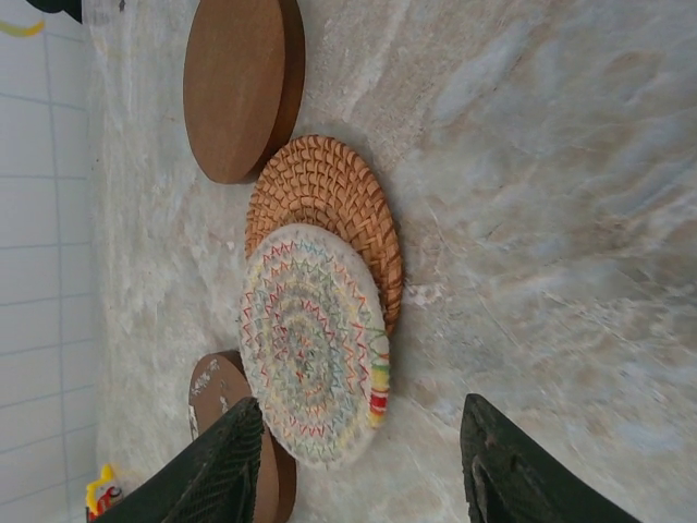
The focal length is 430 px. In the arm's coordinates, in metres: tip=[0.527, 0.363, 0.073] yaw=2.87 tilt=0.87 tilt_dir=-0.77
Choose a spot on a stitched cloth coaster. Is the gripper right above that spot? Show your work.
Stitched cloth coaster: pixel (312, 343)
Where the gripper would land: (496, 359)
Gap right in the image ≈ -0.078 m
Gap up in the image ≈ -0.008 m (as if seen from straight overhead; perspective puts the point's pixel above the landing spot)
Image right, in the arm's axes = (cos(yaw), sin(yaw)) = (cos(2.87), sin(2.87)) = (-0.963, 0.268)
Image up, in the arm's axes = (-sin(yaw), cos(yaw)) = (-0.268, -0.963)
Move = gap right × image right + gap up × image up = -0.078 × (-0.963, 0.268) + (-0.008) × (-0.268, -0.963) = (0.077, -0.013) m
Goal = tip + move = (0.527, 0.363) + (0.077, -0.013) = (0.604, 0.350) m
Length of the move = √(0.077² + (-0.013)²) = 0.078 m
Lined up (within 0.02 m)? 0.078 ≥ 0.02, so no
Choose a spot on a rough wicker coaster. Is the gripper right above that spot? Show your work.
Rough wicker coaster: pixel (326, 203)
Where the gripper would land: (496, 359)
Gap right in the image ≈ -0.074 m
Gap up in the image ≈ 0.052 m
Image right, in the arm's axes = (cos(yaw), sin(yaw)) = (cos(2.87), sin(2.87)) = (-0.963, 0.268)
Image up, in the arm's axes = (-sin(yaw), cos(yaw)) = (-0.268, -0.963)
Move = gap right × image right + gap up × image up = -0.074 × (-0.963, 0.268) + 0.052 × (-0.268, -0.963) = (0.057, -0.070) m
Goal = tip + move = (0.527, 0.363) + (0.057, -0.070) = (0.584, 0.293) m
Length of the move = √(0.057² + (-0.070)²) = 0.090 m
Lined up (within 0.02 m)? 0.090 ≥ 0.02, so no
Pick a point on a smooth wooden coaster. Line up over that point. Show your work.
Smooth wooden coaster: pixel (233, 87)
Where the gripper would land: (496, 359)
Gap right in the image ≈ -0.140 m
Gap up in the image ≈ 0.114 m
Image right, in the arm's axes = (cos(yaw), sin(yaw)) = (cos(2.87), sin(2.87)) = (-0.963, 0.268)
Image up, in the arm's axes = (-sin(yaw), cos(yaw)) = (-0.268, -0.963)
Move = gap right × image right + gap up × image up = -0.140 × (-0.963, 0.268) + 0.114 × (-0.268, -0.963) = (0.104, -0.147) m
Goal = tip + move = (0.527, 0.363) + (0.104, -0.147) = (0.631, 0.216) m
Length of the move = √(0.104² + (-0.147)²) = 0.180 m
Already lined up (within 0.02 m)? 0.180 ≥ 0.02, so no
